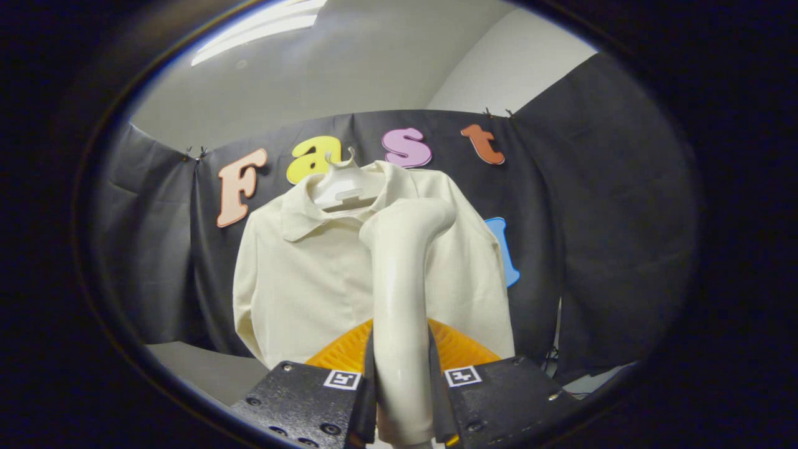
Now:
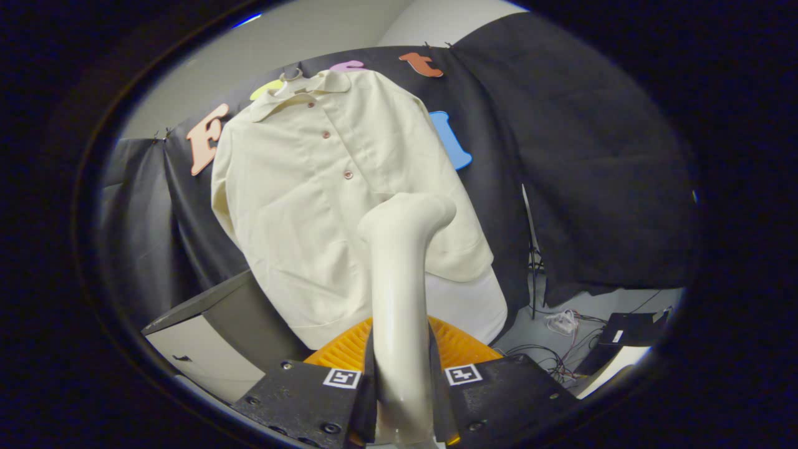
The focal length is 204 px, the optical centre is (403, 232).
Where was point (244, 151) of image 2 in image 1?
[270, 279]
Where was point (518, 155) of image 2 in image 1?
[564, 264]
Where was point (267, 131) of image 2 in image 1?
[301, 261]
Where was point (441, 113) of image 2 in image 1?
[498, 220]
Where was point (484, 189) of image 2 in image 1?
[524, 302]
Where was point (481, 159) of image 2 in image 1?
[529, 276]
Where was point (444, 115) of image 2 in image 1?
[501, 222]
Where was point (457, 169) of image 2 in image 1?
[504, 284]
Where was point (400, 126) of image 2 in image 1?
[473, 284]
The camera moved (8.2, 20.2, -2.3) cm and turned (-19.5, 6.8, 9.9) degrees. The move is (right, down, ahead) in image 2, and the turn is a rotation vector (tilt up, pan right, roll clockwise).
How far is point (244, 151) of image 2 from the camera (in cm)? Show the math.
Match in image 1: (270, 279)
Lens distortion: too large to triangulate
Estimated depth: about 26.2 cm
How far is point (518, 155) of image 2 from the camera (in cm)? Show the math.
Match in image 1: (564, 264)
Lens distortion: too large to triangulate
Estimated depth: about 76.0 cm
